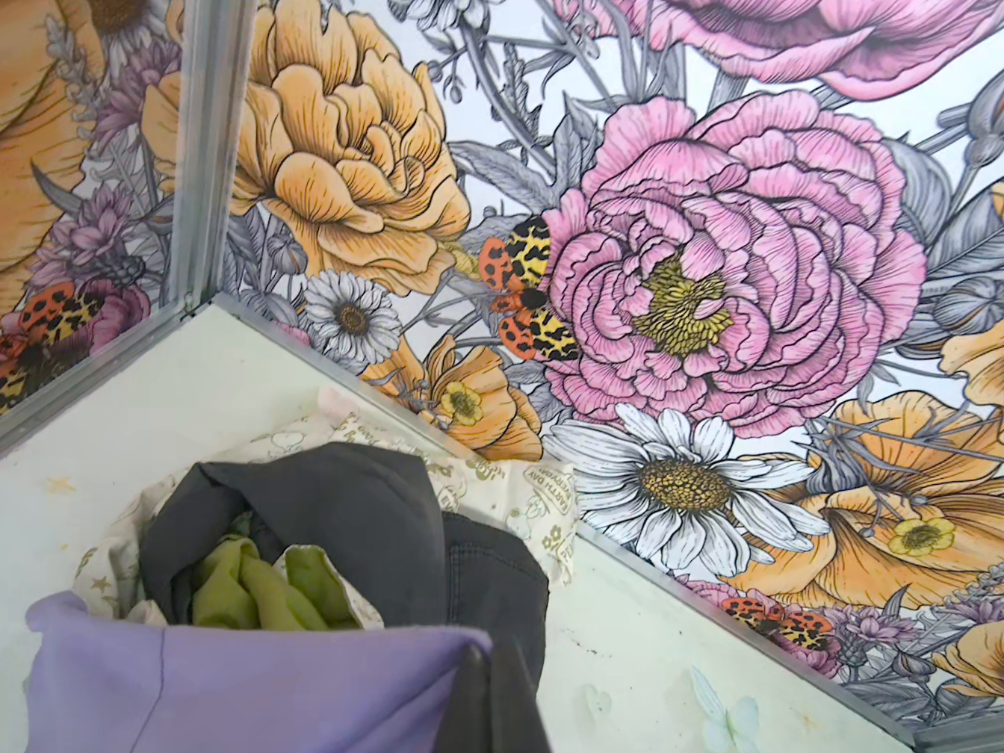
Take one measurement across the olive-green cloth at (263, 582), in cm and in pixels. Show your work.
True size: about 10.1 cm
Endpoints: (192, 580), (342, 586)
Size in pixels = sqrt((342 - 192)^2 + (586 - 580)^2) = 150 px
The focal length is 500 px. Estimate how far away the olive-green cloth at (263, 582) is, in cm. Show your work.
Distance from the camera = focal length * true size / size in pixels = 500 * 10.1 / 150 = 33.7 cm
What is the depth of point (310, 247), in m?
0.581
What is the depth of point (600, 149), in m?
0.439
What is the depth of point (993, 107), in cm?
35.5
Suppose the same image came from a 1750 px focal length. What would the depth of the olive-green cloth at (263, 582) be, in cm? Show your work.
Distance from the camera = focal length * true size / size in pixels = 1750 * 10.1 / 150 = 117.8 cm
